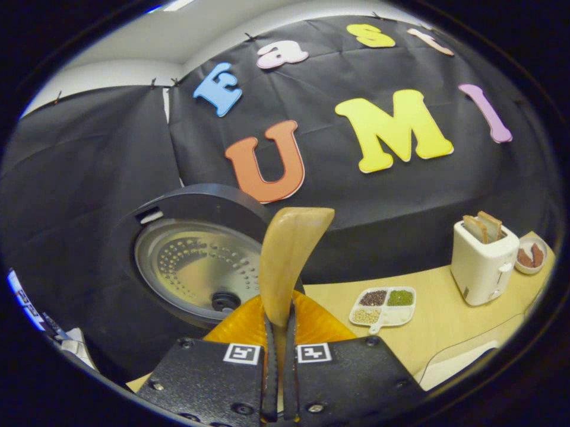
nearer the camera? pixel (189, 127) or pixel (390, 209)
pixel (390, 209)
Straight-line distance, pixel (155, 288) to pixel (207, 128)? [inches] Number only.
31.1
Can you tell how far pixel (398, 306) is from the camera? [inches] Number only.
13.5
